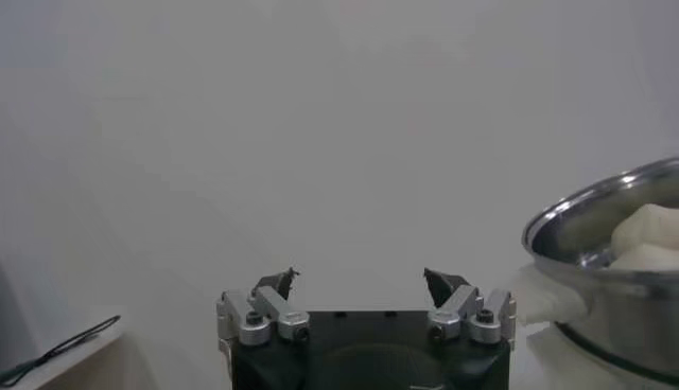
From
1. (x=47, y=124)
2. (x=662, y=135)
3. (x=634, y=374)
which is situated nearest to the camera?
(x=634, y=374)

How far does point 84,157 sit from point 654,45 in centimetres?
90.1

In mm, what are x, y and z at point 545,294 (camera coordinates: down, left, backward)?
(76, -159, -269)

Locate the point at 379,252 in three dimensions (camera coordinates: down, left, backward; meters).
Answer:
(0.091, -0.061, -0.566)

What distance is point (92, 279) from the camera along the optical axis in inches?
24.06

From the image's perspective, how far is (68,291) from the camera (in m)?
0.618

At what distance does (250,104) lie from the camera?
0.549m

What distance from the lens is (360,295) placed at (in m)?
0.579

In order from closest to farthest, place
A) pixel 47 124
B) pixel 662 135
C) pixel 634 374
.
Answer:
pixel 634 374 < pixel 662 135 < pixel 47 124

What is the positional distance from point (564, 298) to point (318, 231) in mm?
372

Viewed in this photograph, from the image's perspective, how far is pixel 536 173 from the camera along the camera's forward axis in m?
0.533

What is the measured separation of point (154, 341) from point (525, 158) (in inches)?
27.53

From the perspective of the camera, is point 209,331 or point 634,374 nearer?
point 634,374

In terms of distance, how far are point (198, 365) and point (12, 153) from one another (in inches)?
19.15

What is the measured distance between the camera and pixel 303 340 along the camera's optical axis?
153 millimetres

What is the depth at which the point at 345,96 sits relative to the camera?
1.762ft

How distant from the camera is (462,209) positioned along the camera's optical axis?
54.7 centimetres

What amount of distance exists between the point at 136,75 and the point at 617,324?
670mm

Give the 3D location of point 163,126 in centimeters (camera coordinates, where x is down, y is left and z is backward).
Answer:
(-11.4, 28.9, -56.5)

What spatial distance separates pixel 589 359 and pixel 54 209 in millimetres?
770

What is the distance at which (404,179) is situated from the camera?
21.52 inches

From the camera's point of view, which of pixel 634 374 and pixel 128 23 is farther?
pixel 128 23

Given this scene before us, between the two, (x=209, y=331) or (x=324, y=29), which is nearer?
(x=324, y=29)
